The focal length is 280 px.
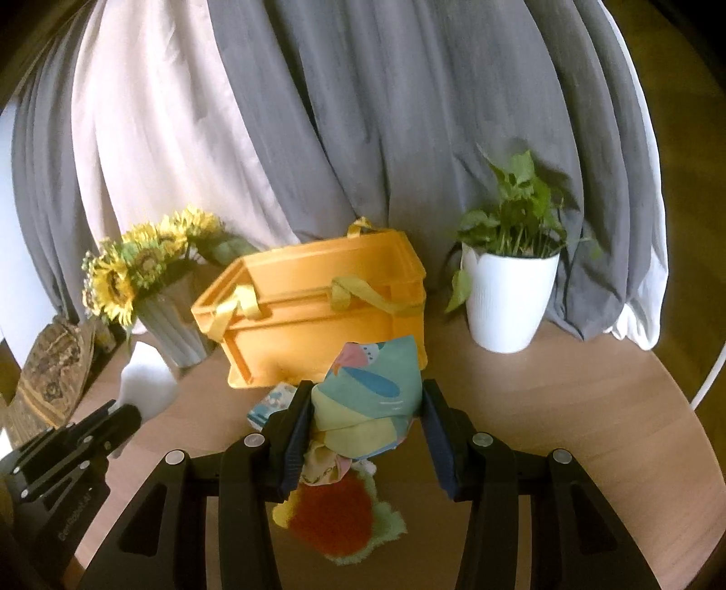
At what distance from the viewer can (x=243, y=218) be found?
17.57 inches

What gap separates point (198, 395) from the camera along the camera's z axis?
37.2cm

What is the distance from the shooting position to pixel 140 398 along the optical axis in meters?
0.130

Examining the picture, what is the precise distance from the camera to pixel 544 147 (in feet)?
0.932

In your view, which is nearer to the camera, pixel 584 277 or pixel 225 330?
pixel 225 330

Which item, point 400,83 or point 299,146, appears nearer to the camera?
point 400,83

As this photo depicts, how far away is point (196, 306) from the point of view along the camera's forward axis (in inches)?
12.21

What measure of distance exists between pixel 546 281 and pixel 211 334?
1.393 feet

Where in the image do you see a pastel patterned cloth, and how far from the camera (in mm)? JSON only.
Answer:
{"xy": [370, 400], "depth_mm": 99}

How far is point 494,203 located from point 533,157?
0.122m

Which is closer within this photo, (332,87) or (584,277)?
(332,87)

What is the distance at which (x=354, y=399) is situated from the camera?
0.326 ft

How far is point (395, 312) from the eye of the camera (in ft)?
0.990

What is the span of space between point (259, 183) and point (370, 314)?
359 millimetres

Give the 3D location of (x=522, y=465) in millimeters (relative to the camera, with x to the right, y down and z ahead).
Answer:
(47, 46, 65)

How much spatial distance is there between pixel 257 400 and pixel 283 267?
8.80 inches

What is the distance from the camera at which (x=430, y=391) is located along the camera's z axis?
10.5 cm

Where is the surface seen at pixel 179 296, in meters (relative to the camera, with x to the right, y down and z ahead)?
(-0.297, -0.024, 0.371)
